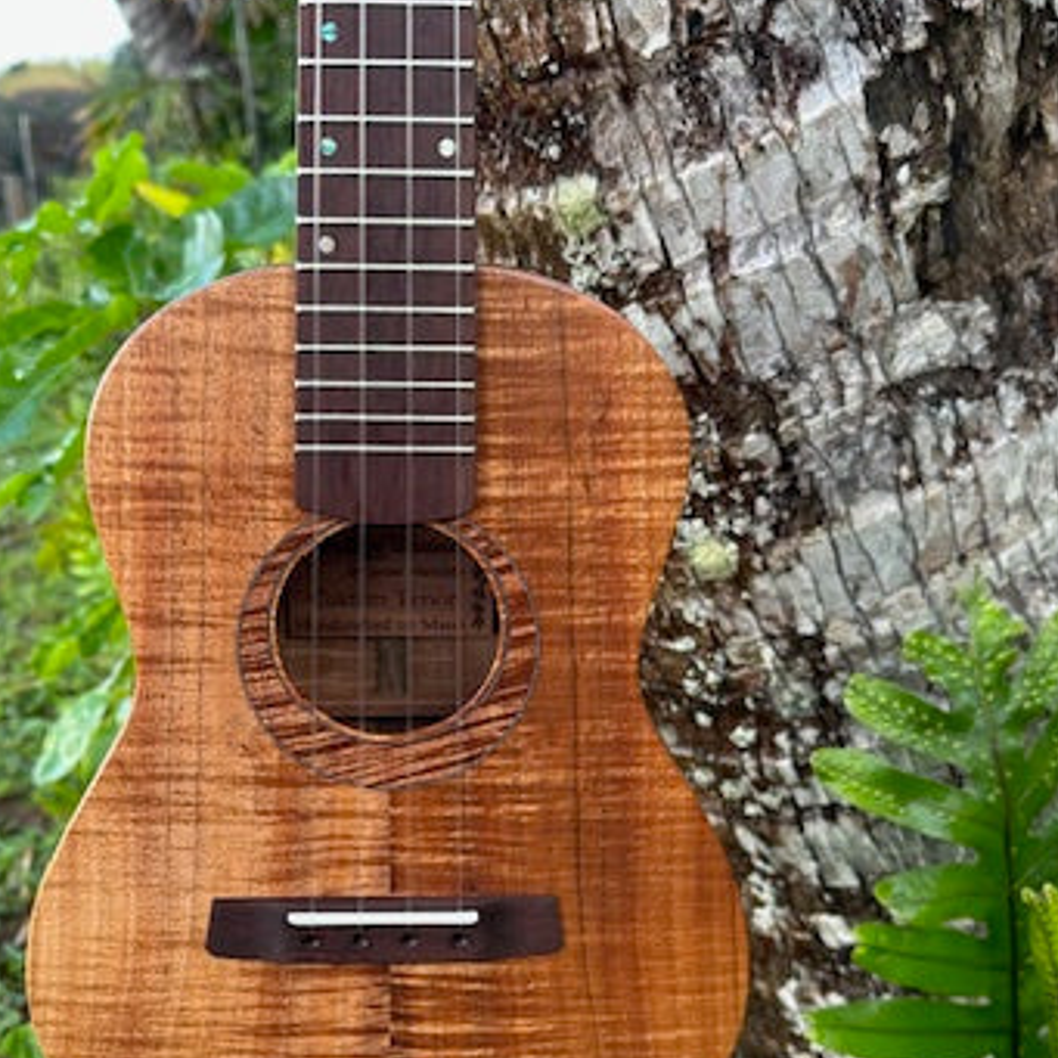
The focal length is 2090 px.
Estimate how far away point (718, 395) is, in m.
0.745
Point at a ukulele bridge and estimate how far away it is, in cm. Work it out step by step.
Pixel: (383, 929)
Edge pixels: (206, 935), (560, 929)
Span in pixels = √((560 - 206)² + (935 - 929)²) = 354 px
Real span ≈ 11.2 cm
Depth = focal length · real span / span in pixels = 2090 · 11.2 / 354 = 66.1 cm
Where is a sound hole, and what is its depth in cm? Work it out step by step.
Pixel: (389, 628)
Edge pixels: (277, 625), (497, 628)
Span in pixels = √((497 - 277)² + (628 - 625)²) = 220 px
Real span ≈ 7.3 cm
Depth = focal length · real span / span in pixels = 2090 · 7.3 / 220 = 69.3 cm
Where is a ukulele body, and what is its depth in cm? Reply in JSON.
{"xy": [389, 792], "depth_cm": 66.3}
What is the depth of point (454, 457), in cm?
65.7
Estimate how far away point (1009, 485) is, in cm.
75.4
